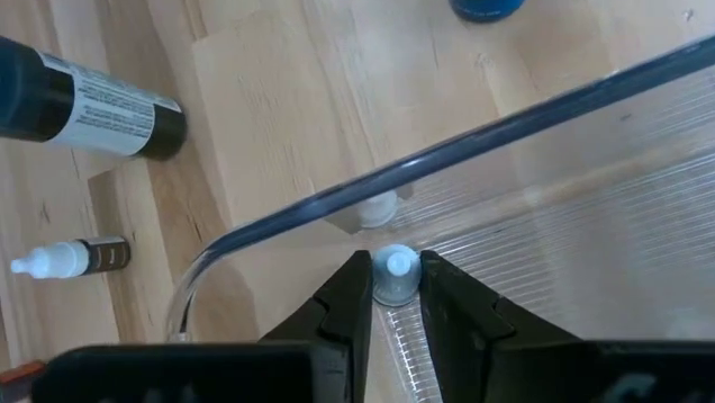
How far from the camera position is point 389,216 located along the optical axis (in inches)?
6.28

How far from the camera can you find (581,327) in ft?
0.451

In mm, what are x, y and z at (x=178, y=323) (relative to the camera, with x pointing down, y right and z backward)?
(64, -94, -191)

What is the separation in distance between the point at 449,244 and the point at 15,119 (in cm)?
16.4

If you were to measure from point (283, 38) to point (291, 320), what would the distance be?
0.499ft

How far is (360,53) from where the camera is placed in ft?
0.546

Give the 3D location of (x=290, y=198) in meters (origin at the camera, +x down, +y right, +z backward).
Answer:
(-0.001, -0.032, -0.175)

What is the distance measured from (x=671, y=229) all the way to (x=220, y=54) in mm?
211

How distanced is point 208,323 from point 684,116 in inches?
8.75

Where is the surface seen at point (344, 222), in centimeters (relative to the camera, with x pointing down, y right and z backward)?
(0.9, -0.6, -16.4)

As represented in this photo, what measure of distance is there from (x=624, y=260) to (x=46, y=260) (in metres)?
0.243

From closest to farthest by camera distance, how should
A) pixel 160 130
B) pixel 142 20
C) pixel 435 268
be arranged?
pixel 435 268
pixel 160 130
pixel 142 20

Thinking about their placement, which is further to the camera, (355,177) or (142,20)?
(142,20)

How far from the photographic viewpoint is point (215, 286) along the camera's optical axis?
18.5cm

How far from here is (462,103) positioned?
6.01 inches

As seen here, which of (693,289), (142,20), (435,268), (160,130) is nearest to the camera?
(435,268)

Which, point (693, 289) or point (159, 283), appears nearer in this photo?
point (693, 289)

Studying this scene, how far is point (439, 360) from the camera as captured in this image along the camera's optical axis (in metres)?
0.086

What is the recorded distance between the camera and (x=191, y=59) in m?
0.193

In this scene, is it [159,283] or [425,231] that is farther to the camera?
[159,283]

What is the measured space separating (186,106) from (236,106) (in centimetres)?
3.1

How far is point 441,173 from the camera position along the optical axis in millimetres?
154

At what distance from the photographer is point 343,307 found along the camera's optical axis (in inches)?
2.77
